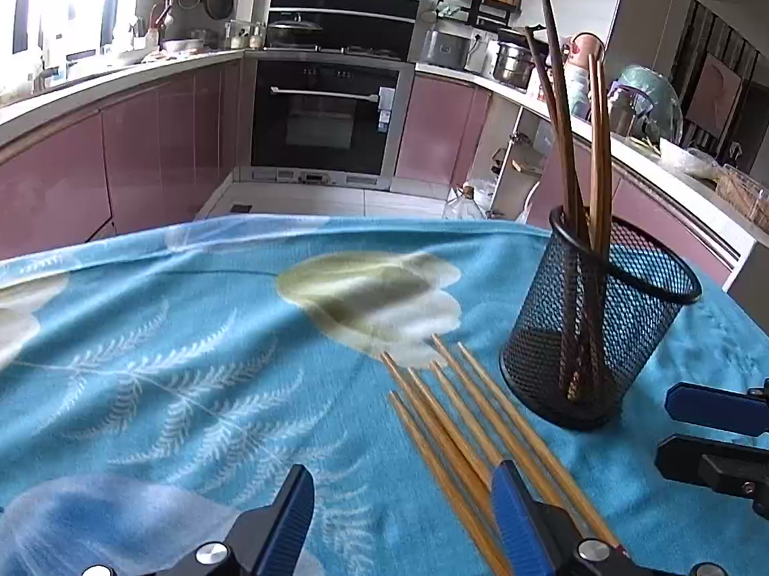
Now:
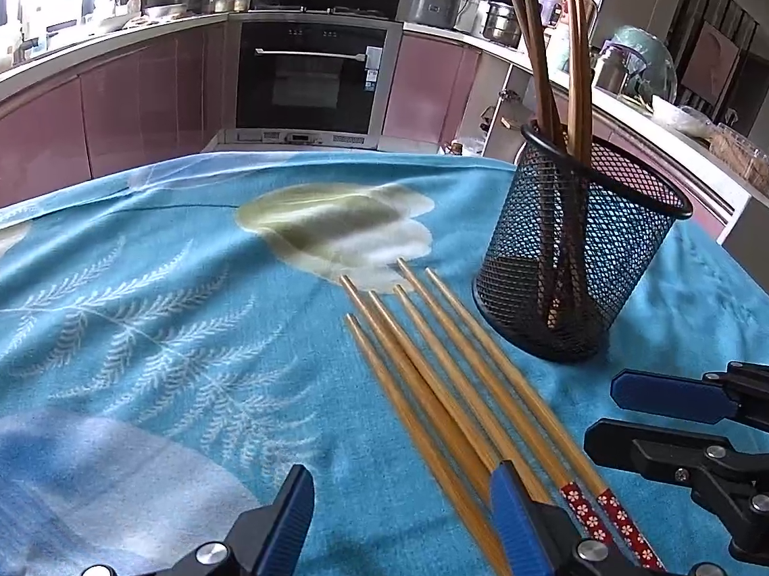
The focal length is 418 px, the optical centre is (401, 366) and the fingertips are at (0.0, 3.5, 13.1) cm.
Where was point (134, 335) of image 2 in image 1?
[190, 407]
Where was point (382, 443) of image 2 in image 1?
[426, 511]
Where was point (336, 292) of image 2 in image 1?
[377, 368]
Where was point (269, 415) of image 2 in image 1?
[326, 487]
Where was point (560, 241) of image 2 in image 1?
[580, 322]
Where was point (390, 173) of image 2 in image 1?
[417, 239]
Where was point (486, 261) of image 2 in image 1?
[513, 335]
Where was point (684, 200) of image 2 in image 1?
[693, 281]
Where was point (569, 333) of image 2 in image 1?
[587, 404]
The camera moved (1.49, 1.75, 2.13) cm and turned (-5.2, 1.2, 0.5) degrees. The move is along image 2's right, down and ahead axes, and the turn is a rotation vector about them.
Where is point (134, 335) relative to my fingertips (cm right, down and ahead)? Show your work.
Same point in image 1: (190, 407)
Lens distortion: too large to triangulate
Estimated depth ≈ 15.8 cm
Right of the camera ≈ -12.0 cm
Down from the camera ≈ -1.4 cm
From the fingertips = (right, down, depth) - fingertips = (-12.0, -1.4, 15.8) - (0.0, 3.5, 13.1) = (-12.0, -4.9, 2.7) cm
Between the fingers? no
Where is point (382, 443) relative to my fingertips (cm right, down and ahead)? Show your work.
Same point in image 1: (426, 511)
Lens distortion: small
Without the rotation = (426, 511) rotated by (5.2, -1.2, -0.5) degrees = (418, 469)
Parallax in x = 418 - 382 = 36 px
Pixels from centre = 418 - 401 = 17 px
Depth = (focal length * move right - pixels from centre * move ahead) / parallax = (418 * 1.49 - 17 * 2.13) / 36 = (622.82 - 36.21) / 36 = 586.61 / 36 = 16.3 cm
Right of the camera = (x - centre x) * depth / focal length = (382 - 401) * 16.3 / 418 = -0.7 cm
Down from the camera = (y - centre y) * depth / focal length = (443 - 366) * 16.3 / 418 = 3.0 cm
From the fingertips = (right, down, depth) - fingertips = (-0.7, 3.0, 16.3) - (0.0, 3.5, 13.1) = (-0.7, -0.5, 3.2) cm
Between the fingers? no
